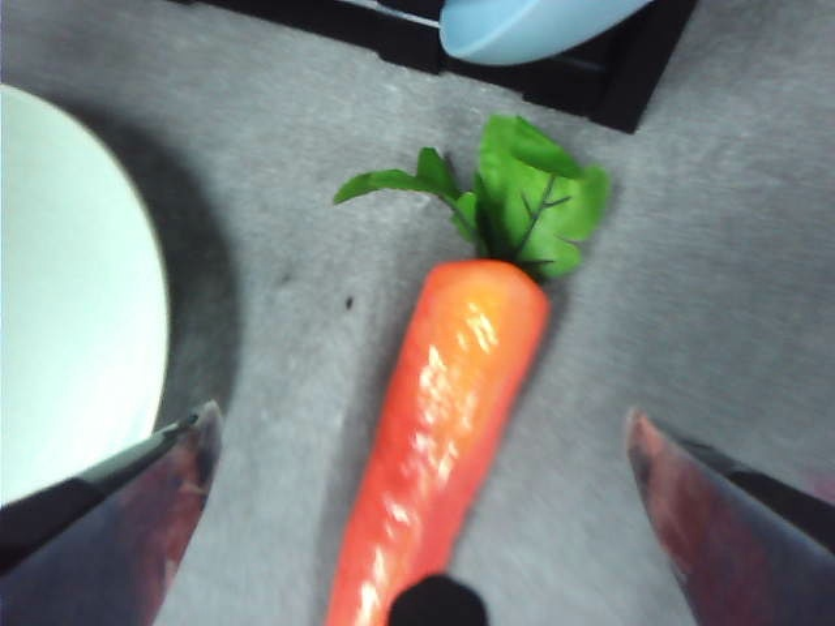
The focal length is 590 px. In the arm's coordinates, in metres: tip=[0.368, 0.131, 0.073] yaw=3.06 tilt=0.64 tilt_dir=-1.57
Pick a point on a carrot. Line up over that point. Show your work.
Carrot: pixel (450, 393)
Spot straight below the gripper: (431, 432)
Error right in the picture: about 0.005 m
Error up in the picture: about 0.010 m
Picture right, in the arm's axes = (cos(yaw), sin(yaw)) = (cos(3.06), sin(3.06)) = (-0.997, 0.082)
Picture up, in the arm's axes = (-sin(yaw), cos(yaw)) = (-0.082, -0.997)
Move = error right * picture right + error up * picture up = 0.005 * (-0.997, 0.082) + 0.010 * (-0.082, -0.997) = (-0.006, -0.010) m
New position = tip + move = (0.368, 0.131) + (-0.006, -0.010) = (0.362, 0.121) m
Length of the move = sqrt((-0.006)^2 + (-0.010)^2) = 0.012 m
Lined up already (within 0.02 m)? 0.012 < 0.02, so yes
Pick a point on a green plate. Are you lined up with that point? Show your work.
Green plate: pixel (65, 288)
Spot straight below the gripper: (431, 432)
Error right in the picture: about -0.132 m
Error up in the picture: about 0.050 m
Picture right, in the arm's axes = (cos(yaw), sin(yaw)) = (cos(3.06), sin(3.06)) = (-0.997, 0.082)
Picture up, in the arm's axes = (-sin(yaw), cos(yaw)) = (-0.082, -0.997)
Move = error right * picture right + error up * picture up = -0.132 * (-0.997, 0.082) + 0.050 * (-0.082, -0.997) = (0.128, -0.061) m
New position = tip + move = (0.368, 0.131) + (0.128, -0.061) = (0.496, 0.070) m
Length of the move = sqrt(0.128^2 + (-0.061)^2) = 0.142 m
Lined up (within 0.02 m)? 0.142 >= 0.02, so no
